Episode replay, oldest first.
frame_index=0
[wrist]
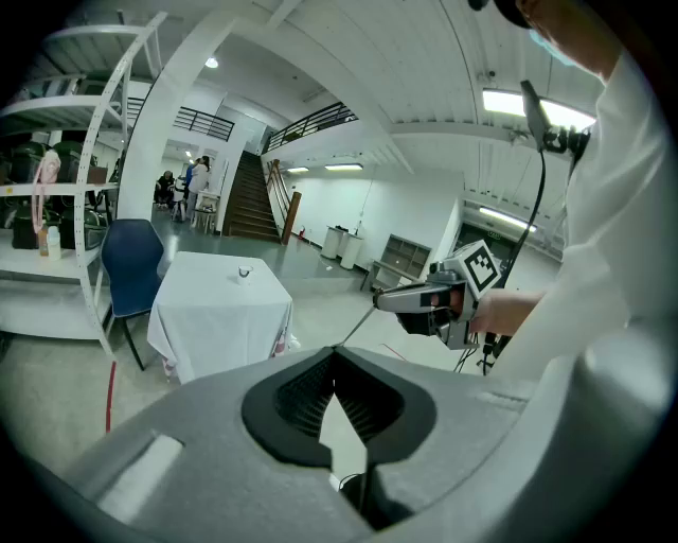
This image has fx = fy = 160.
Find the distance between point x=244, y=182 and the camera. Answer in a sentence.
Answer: The estimated depth of point x=244, y=182 from the camera is 4.18 metres.
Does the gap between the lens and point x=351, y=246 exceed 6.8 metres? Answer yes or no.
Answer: No
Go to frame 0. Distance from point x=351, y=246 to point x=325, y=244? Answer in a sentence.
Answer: Point x=325, y=244 and point x=351, y=246 are 0.83 metres apart.
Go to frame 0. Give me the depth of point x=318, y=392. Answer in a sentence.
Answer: The distance from the camera to point x=318, y=392 is 0.09 metres.
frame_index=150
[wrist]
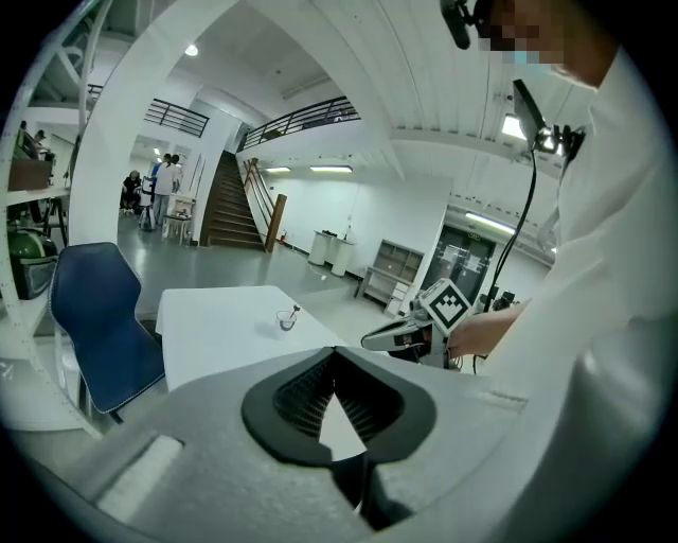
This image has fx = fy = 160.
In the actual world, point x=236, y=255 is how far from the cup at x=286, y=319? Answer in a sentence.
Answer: The distance separating point x=236, y=255 and the cup at x=286, y=319 is roughly 2.67 metres.
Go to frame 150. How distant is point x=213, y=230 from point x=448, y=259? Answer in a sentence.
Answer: The real-world distance between point x=448, y=259 and point x=213, y=230 is approximately 6.85 metres.
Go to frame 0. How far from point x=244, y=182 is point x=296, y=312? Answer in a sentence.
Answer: The distance separating point x=296, y=312 and point x=244, y=182 is roughly 4.59 metres.
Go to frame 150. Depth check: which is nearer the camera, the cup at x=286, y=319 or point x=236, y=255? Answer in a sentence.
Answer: Of point x=236, y=255 and the cup at x=286, y=319, the one nearer the lens is the cup at x=286, y=319.
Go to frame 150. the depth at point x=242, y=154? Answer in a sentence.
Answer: By my estimate, point x=242, y=154 is 4.32 metres from the camera.
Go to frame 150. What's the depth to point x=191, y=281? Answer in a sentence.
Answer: Relative to the camera, point x=191, y=281 sits at a depth of 1.39 metres.
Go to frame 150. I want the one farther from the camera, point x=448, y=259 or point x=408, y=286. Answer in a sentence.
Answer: Of point x=448, y=259 and point x=408, y=286, the more distant from the viewpoint is point x=448, y=259.
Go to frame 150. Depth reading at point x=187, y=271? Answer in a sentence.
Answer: Point x=187, y=271 appears at a camera distance of 1.53 metres.
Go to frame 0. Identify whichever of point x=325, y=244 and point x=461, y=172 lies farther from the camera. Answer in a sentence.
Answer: In terms of distance to the camera, between point x=325, y=244 and point x=461, y=172 the larger belongs to point x=325, y=244.
